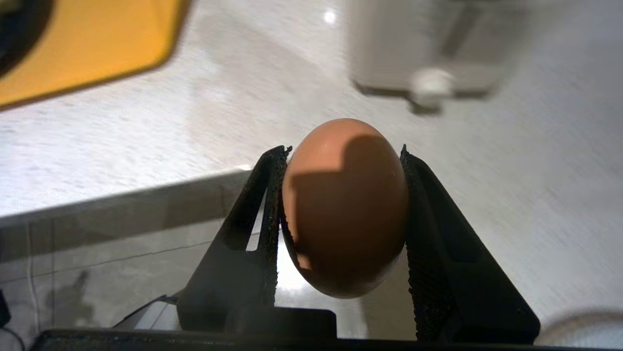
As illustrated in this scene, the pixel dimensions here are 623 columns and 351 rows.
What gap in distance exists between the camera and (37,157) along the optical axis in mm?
280

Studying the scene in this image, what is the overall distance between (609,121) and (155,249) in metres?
0.412

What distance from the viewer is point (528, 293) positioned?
251mm

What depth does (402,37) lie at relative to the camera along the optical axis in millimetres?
304

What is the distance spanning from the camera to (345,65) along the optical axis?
299 mm

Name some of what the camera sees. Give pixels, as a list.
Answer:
- egg (345, 207)

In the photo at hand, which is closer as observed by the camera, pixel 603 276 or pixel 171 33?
pixel 603 276

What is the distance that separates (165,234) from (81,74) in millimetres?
176

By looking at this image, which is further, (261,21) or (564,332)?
(261,21)

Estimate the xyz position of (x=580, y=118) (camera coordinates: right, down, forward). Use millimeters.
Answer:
(243, -52, 284)

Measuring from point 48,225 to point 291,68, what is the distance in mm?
250

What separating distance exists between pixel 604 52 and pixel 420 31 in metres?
0.174

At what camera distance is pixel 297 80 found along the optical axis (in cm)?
29.6

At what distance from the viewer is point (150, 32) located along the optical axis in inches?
12.16

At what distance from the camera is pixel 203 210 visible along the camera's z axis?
26.8 centimetres

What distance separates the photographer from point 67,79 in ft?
0.975

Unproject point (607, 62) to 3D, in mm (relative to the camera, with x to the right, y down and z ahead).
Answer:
(279, -106, 296)
